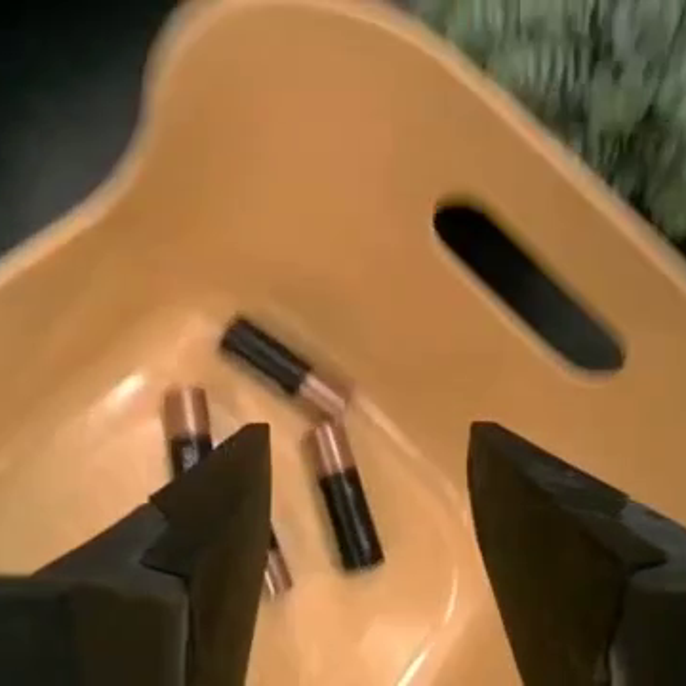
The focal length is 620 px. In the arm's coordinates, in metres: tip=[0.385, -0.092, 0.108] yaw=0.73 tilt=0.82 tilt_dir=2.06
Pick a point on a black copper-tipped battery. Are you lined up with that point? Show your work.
Black copper-tipped battery: pixel (357, 534)
Spot straight below the gripper: (264, 526)
Error right in the image ~ 0.027 m
Error up in the image ~ -0.003 m
Image right, in the arm's axes = (cos(yaw), sin(yaw)) = (cos(0.73), sin(0.73)) = (0.745, 0.667)
Image up, in the arm's axes = (-sin(yaw), cos(yaw)) = (-0.667, 0.745)
Move = error right * image right + error up * image up = 0.027 * (0.745, 0.667) + (-0.003) * (-0.667, 0.745) = (0.022, 0.016) m
New position = tip + move = (0.385, -0.092) + (0.022, 0.016) = (0.407, -0.076) m
Distance to move = sqrt(0.022**2 + 0.016**2) = 0.027 m
Lined up (within 0.02 m)? 0.027 >= 0.02, so no
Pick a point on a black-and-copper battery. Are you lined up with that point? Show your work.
Black-and-copper battery: pixel (187, 408)
Spot straight below the gripper: (264, 526)
Error right in the image ~ -0.027 m
Error up in the image ~ 0.032 m
Image right, in the arm's axes = (cos(yaw), sin(yaw)) = (cos(0.73), sin(0.73)) = (0.745, 0.667)
Image up, in the arm's axes = (-sin(yaw), cos(yaw)) = (-0.667, 0.745)
Move = error right * image right + error up * image up = -0.027 * (0.745, 0.667) + 0.032 * (-0.667, 0.745) = (-0.041, 0.006) m
New position = tip + move = (0.385, -0.092) + (-0.041, 0.006) = (0.344, -0.086) m
Distance to move = sqrt((-0.041)**2 + 0.006**2) = 0.041 m
Lined up (within 0.02 m)? 0.041 >= 0.02, so no
